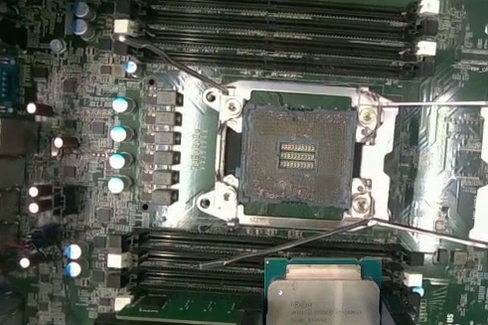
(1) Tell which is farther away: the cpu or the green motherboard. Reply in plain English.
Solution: The green motherboard lies farther out.
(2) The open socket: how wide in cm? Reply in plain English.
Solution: Somewhere near 8.7 centimetres.
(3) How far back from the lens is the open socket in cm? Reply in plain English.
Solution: It's 20.7 centimetres away.
